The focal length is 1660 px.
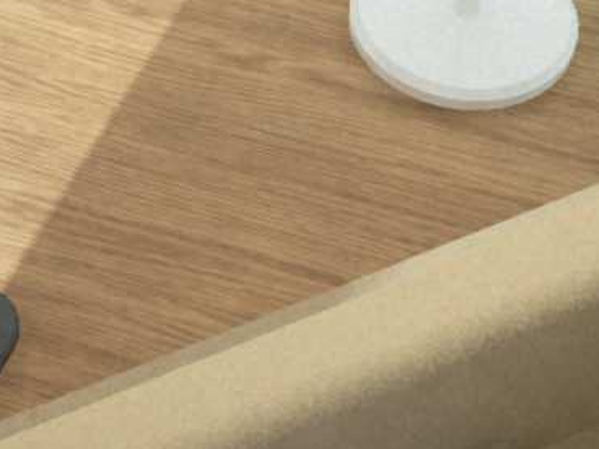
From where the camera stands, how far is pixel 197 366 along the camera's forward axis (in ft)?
1.97

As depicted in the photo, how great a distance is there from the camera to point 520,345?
28.57 inches

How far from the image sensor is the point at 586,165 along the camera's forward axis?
0.95m

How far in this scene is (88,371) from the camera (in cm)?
84.7

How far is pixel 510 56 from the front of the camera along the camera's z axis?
38.41 inches

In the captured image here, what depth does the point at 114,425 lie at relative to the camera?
0.60 meters

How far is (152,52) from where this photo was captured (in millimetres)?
981
